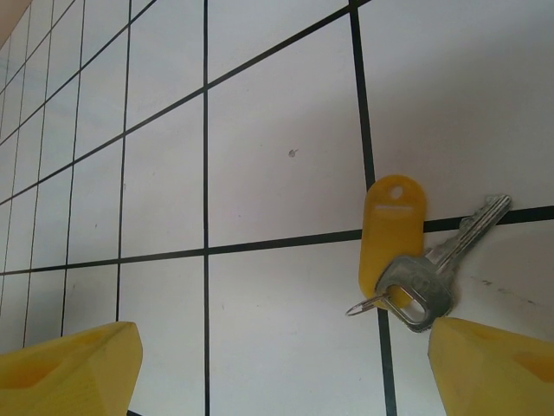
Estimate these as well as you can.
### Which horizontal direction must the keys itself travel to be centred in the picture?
left

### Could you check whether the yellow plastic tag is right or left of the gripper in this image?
right

